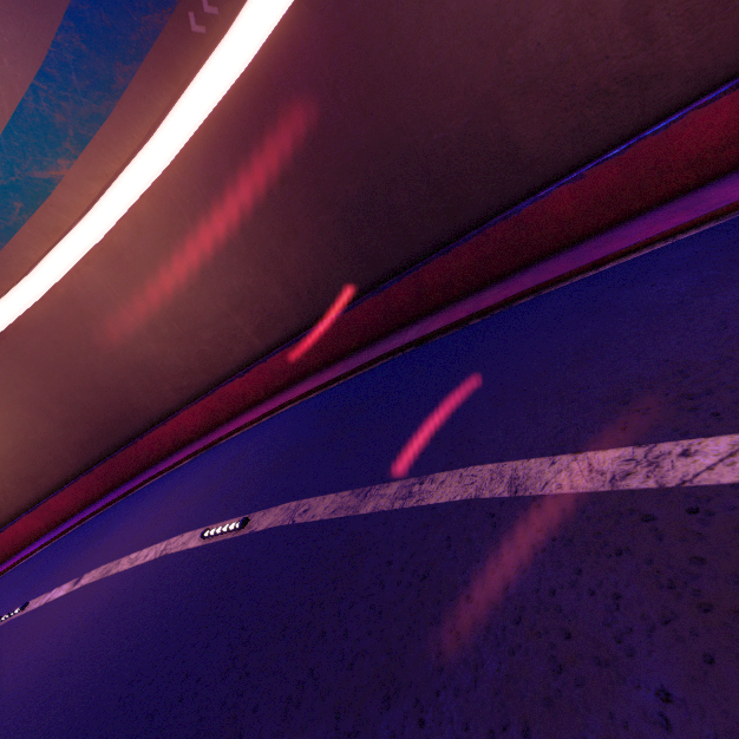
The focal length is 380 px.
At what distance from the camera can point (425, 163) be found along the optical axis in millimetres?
8979

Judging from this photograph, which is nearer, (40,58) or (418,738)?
(418,738)

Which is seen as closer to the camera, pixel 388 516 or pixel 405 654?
pixel 405 654

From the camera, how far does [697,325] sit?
3906 mm

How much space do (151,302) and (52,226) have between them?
3.73m

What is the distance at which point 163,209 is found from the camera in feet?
39.3

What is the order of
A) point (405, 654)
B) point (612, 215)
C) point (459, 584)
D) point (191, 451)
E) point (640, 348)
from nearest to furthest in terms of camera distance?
point (405, 654) < point (459, 584) < point (640, 348) < point (612, 215) < point (191, 451)

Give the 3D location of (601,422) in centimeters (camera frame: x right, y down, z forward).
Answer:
(218, 49, 355)

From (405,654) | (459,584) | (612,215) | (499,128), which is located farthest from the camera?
(499,128)

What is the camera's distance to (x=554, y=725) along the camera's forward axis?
1977mm

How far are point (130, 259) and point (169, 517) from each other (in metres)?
9.13

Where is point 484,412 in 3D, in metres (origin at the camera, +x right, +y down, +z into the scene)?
(1.48, 0.55, 4.85)

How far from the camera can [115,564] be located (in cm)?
832

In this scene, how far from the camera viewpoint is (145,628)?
206 inches

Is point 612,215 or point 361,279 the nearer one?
point 612,215

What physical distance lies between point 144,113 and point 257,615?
1253 cm

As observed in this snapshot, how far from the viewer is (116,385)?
15.4m

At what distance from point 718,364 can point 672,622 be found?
2392 millimetres

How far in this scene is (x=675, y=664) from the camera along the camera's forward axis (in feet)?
6.24

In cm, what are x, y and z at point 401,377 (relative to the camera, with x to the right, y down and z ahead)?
(67, 16, 777)

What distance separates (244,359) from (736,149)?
1352cm

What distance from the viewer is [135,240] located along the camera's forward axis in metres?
12.7

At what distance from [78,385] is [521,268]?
56.1 feet
